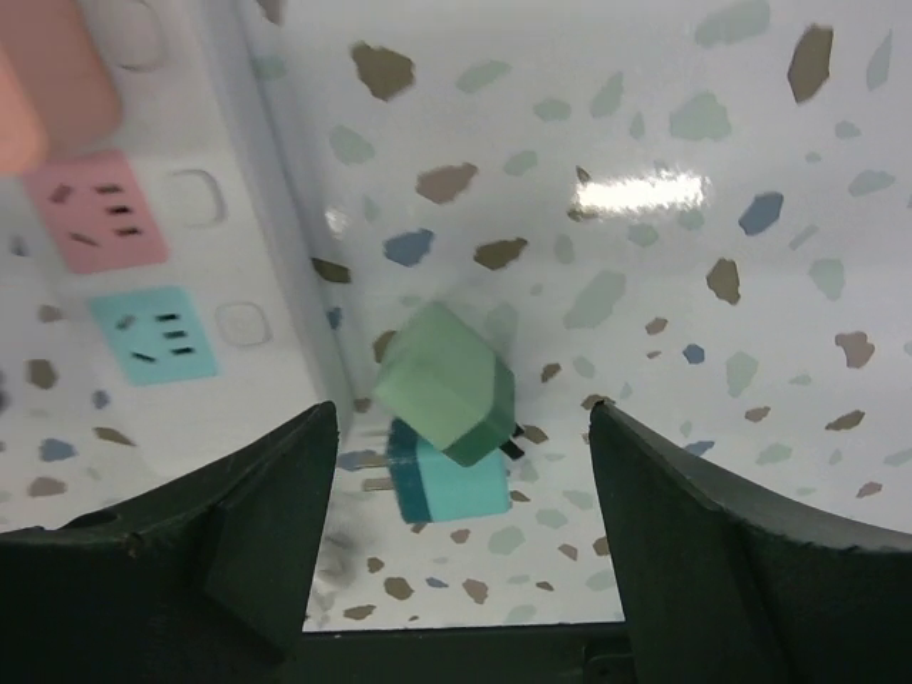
1. 10 centimeters forward along the gripper axis — would that still leave it short of the white power strip?
No
2. In this wrist-cam shot, is the white power strip on the left or the right side of the fingers?
Left
